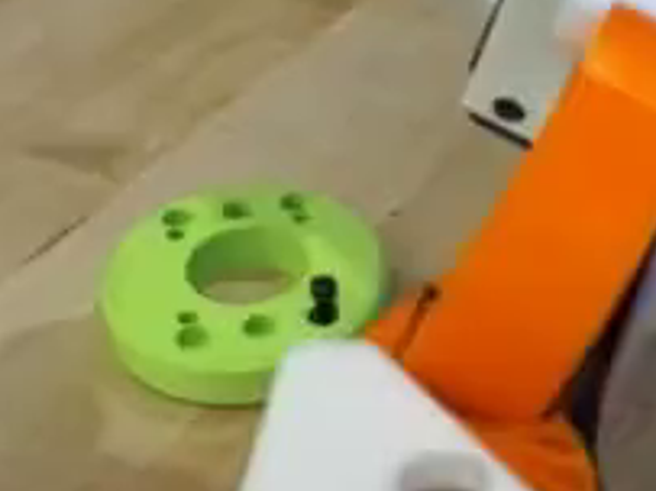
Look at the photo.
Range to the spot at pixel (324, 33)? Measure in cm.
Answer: 53.6 cm
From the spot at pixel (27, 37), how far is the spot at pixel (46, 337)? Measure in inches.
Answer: 7.3 in
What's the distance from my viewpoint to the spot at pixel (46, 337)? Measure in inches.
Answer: 15.8 in
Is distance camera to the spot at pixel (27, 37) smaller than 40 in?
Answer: Yes
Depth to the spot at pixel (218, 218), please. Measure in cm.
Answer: 41.1 cm
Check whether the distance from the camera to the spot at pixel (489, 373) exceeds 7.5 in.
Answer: No
